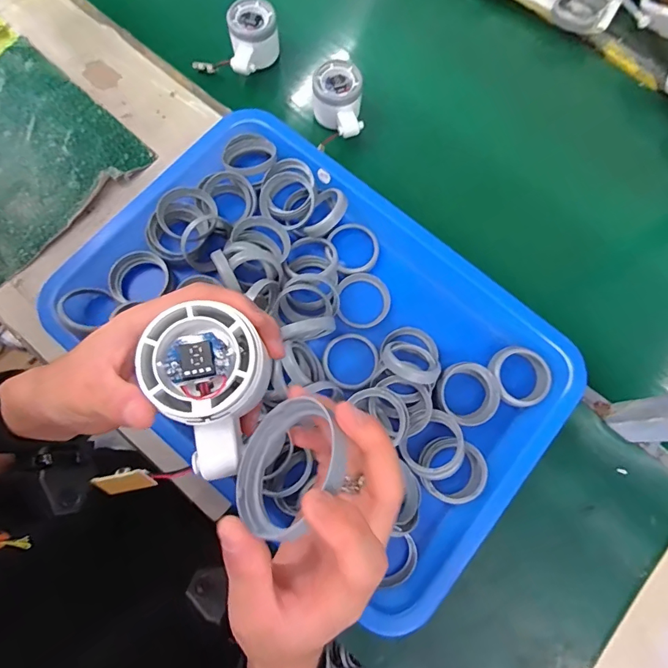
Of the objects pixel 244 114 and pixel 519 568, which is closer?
pixel 519 568

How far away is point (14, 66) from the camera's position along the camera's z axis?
54.1 centimetres

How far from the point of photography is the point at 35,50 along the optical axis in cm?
54.7

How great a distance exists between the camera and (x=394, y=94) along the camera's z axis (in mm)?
848

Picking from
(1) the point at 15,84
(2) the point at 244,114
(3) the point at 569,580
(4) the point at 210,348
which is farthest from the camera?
(1) the point at 15,84

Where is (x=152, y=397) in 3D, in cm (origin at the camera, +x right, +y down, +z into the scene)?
(-8.2, 2.9, 19.7)

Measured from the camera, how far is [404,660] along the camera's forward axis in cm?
39.7

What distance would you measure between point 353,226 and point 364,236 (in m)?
0.020

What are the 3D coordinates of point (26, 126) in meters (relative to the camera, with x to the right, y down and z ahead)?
(-0.365, -0.246, 0.520)

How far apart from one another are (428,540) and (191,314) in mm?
332

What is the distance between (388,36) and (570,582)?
33.23 inches

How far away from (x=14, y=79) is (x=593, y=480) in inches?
31.82

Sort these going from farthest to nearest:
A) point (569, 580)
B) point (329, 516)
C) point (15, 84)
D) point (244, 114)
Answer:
point (15, 84), point (244, 114), point (569, 580), point (329, 516)

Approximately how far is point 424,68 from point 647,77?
1.144 ft

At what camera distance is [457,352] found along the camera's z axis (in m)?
0.482

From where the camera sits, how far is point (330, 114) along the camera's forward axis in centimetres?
52.2

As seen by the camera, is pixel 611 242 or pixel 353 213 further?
pixel 611 242

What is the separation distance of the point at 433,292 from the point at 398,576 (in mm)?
289

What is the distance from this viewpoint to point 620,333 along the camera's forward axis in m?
0.831

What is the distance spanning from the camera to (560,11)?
0.582 meters

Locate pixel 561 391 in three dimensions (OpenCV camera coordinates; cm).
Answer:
(22.4, 5.6, 43.0)

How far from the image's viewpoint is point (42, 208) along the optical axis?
49.3 cm

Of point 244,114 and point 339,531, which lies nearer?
point 339,531
